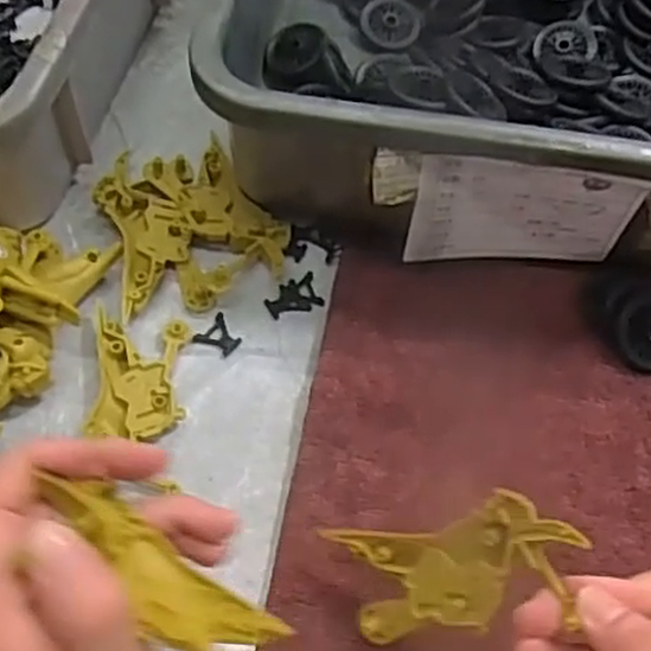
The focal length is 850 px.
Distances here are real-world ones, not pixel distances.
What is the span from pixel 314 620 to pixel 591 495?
5.43 inches

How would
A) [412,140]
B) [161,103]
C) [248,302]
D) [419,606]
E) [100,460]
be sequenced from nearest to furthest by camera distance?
[100,460] < [419,606] < [412,140] < [248,302] < [161,103]

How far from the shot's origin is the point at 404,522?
1.255ft

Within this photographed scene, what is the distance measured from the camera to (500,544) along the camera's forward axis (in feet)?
1.037

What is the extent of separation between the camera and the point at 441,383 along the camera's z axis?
416mm

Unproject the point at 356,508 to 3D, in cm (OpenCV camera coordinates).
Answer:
(1.4, 8.4, 38.5)

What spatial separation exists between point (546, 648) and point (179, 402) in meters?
0.202

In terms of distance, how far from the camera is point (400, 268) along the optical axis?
0.447 meters

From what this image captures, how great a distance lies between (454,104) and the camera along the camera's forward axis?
0.426m

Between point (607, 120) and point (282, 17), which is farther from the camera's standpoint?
point (282, 17)

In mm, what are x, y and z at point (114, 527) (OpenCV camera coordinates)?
(-66, 63, 263)

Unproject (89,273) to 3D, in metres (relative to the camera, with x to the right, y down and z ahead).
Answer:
(-0.119, -0.026, 0.428)

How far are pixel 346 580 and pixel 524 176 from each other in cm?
20.3

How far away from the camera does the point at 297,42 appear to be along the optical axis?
504mm

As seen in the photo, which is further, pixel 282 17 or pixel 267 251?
pixel 282 17

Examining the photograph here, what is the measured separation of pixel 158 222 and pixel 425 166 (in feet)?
0.493

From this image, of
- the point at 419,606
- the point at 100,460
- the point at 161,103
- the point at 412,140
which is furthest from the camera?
the point at 161,103

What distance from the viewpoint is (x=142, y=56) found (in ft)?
1.725

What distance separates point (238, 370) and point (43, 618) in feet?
0.672

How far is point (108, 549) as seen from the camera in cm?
25.6

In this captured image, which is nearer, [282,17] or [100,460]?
[100,460]

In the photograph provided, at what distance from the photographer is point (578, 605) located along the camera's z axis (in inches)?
11.74

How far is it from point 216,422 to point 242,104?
5.84 inches
